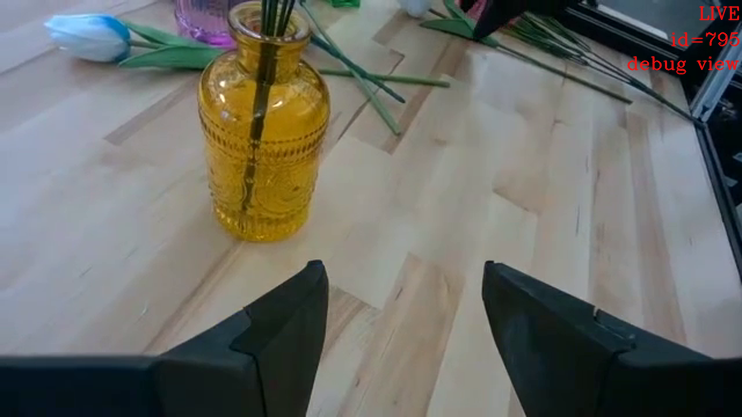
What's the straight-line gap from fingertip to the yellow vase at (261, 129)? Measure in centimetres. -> 10.7
